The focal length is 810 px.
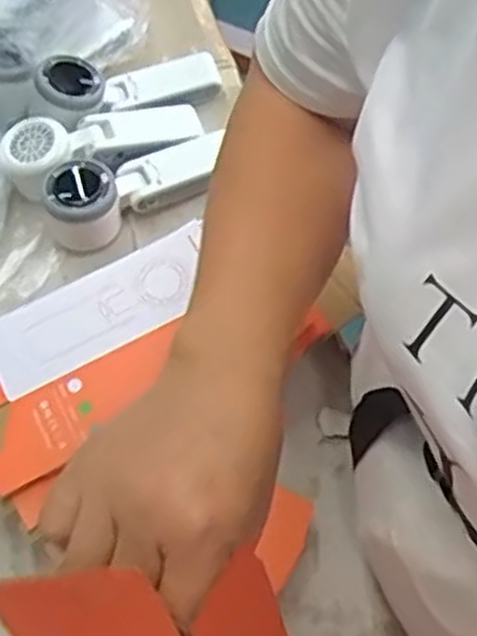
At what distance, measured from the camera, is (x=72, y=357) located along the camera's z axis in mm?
548

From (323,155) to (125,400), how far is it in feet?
0.741

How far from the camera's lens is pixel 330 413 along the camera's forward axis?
586 millimetres

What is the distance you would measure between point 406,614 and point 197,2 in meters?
0.584

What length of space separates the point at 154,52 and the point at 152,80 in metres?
0.043

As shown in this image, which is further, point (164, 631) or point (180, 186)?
point (180, 186)

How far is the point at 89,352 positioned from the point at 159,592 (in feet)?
0.852

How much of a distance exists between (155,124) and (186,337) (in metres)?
0.369

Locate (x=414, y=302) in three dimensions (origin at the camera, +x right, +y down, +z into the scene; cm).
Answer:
(5.8, -0.5, 26.6)

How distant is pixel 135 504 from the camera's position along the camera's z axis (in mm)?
310

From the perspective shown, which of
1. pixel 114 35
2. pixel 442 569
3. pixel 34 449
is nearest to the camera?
pixel 442 569

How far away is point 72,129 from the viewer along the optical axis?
663 mm

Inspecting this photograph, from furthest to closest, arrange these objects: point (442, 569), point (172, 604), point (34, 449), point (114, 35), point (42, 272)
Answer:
point (114, 35), point (42, 272), point (34, 449), point (442, 569), point (172, 604)

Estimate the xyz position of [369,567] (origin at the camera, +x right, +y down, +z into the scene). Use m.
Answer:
(0.085, 0.159, 0.535)

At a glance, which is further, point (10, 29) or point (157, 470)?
point (10, 29)

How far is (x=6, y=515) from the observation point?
52.8 centimetres

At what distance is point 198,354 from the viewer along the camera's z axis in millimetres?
353

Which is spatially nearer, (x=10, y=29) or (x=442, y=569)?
(x=442, y=569)

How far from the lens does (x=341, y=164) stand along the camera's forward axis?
0.408 metres

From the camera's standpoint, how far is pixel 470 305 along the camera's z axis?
0.252m

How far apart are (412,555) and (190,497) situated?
5.54 inches

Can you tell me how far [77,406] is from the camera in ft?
1.755

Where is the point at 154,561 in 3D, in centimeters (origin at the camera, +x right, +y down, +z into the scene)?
(-3.1, 8.9, 30.8)
